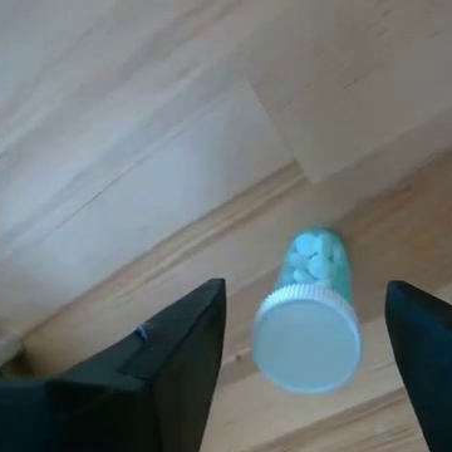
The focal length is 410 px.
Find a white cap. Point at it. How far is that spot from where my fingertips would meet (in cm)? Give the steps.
Where the fingertips would meet: pixel (313, 300), depth ≈ 11.0 cm
White cap: pixel (305, 343), depth ≈ 9.1 cm
Ahead = object depth − fingertip depth = 9.1 − 11.0 = -1.9 cm
Right of the fingertips ≈ -0.3 cm
Down from the fingertips ≈ 0.7 cm
Distance = √(ahead² + right² + down²) = √((-1.9)² + (-0.3)² + 0.7²) = 2.0 cm
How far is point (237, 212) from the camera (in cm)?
15.2
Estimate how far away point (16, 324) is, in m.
0.183
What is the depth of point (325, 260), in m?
0.125
